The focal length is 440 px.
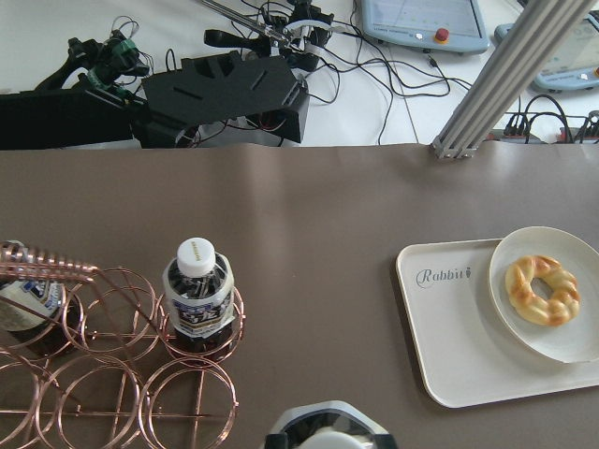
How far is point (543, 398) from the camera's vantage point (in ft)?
1.892

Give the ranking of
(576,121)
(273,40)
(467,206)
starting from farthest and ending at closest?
(576,121) → (273,40) → (467,206)

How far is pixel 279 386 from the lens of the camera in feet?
1.749

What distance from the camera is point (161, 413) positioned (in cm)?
49.7

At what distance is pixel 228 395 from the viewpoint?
0.520 meters

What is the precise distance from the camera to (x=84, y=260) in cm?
56.8

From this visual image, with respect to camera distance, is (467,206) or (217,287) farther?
(467,206)

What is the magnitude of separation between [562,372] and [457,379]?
0.158 meters

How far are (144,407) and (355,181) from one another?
0.432 m

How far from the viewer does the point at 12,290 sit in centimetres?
35.8

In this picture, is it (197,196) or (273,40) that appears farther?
(273,40)

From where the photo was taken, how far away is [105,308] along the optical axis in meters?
0.538

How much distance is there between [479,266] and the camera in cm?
65.6

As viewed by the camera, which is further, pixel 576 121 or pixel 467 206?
pixel 576 121

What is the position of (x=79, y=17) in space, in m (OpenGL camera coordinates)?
(-0.456, 0.434, -0.896)

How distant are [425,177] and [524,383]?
1.102 ft

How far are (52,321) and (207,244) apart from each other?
18.3 cm

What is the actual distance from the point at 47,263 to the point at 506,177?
0.704 meters

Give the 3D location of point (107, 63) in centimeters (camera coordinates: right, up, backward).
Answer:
(-30.5, 26.0, -68.9)

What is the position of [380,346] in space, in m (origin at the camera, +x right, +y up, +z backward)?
(0.106, -0.158, -0.575)

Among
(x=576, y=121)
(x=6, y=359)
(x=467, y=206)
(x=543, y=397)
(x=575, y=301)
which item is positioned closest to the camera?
(x=6, y=359)

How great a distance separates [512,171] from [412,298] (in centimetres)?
32.3

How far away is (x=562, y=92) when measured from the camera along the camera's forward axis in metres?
1.076
